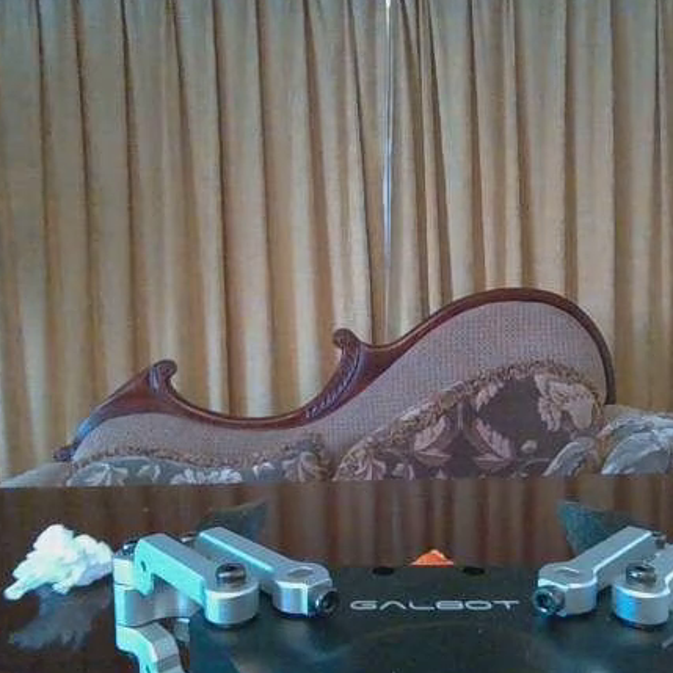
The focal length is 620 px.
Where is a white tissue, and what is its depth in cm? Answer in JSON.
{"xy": [65, 562], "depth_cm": 42.0}
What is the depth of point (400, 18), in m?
2.313
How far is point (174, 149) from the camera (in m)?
2.339
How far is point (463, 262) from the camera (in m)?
2.393
